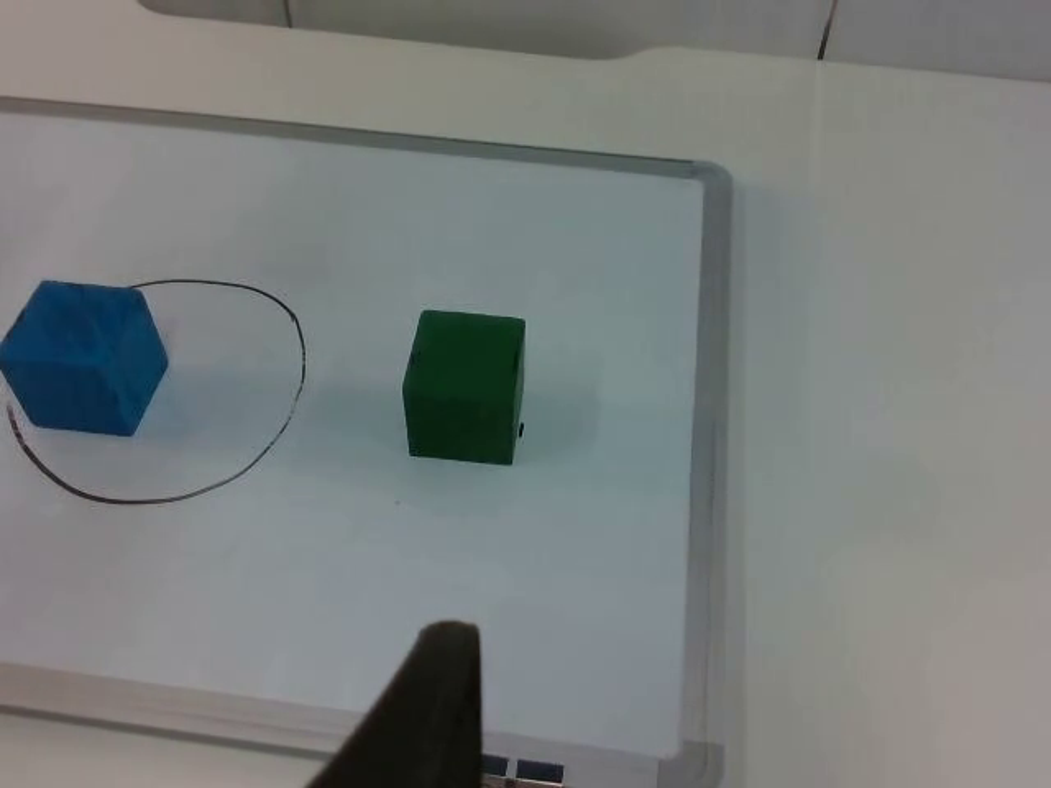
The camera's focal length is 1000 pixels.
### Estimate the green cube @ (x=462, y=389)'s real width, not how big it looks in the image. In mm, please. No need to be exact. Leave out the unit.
51

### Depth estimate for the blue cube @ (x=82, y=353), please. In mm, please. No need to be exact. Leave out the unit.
440

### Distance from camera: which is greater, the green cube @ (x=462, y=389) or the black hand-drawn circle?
black hand-drawn circle

